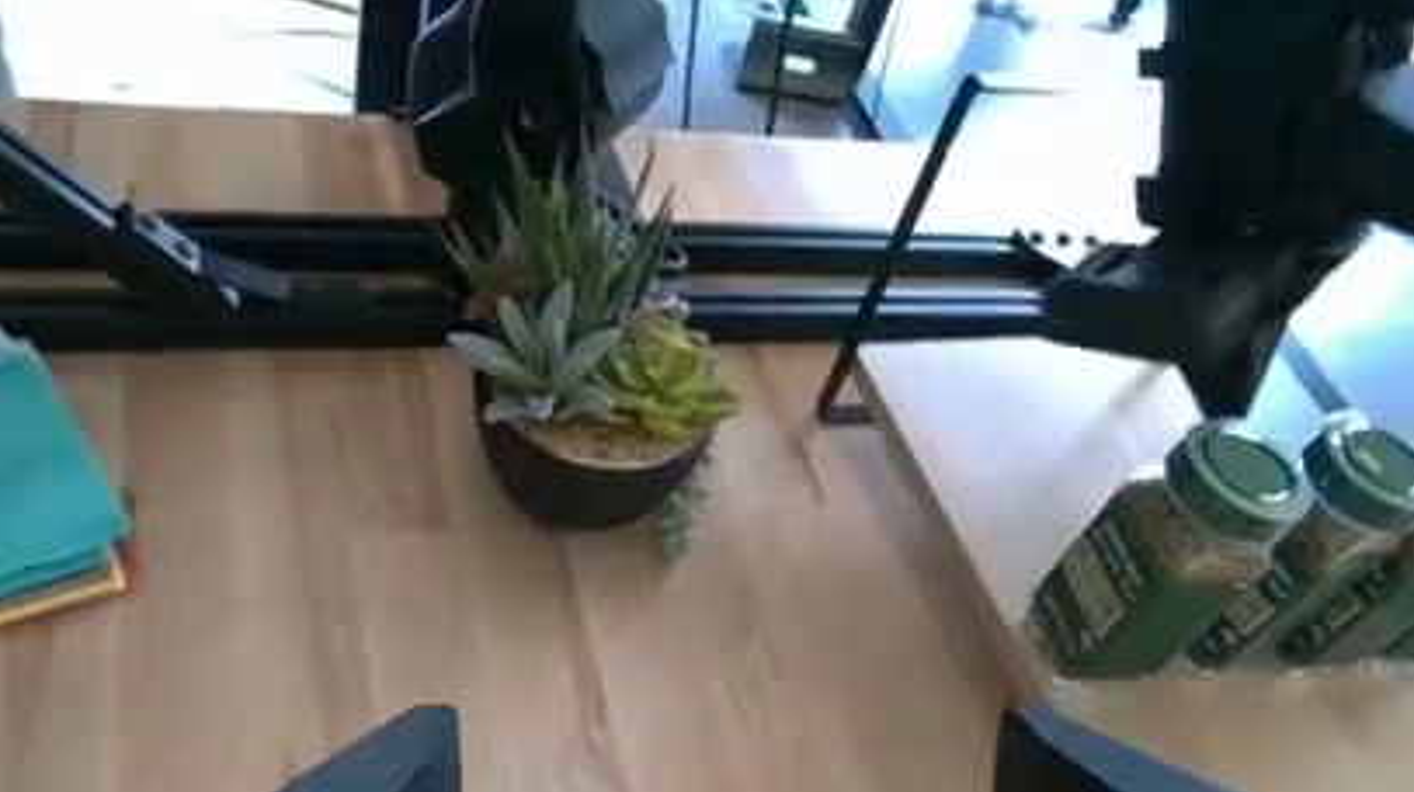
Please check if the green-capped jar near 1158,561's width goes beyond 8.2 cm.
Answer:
No.
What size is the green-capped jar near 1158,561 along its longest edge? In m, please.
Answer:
0.110
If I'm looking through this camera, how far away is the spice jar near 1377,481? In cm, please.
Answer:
37.4
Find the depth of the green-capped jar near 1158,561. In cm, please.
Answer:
38.6
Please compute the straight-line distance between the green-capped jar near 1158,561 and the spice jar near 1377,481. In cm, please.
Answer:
7.5
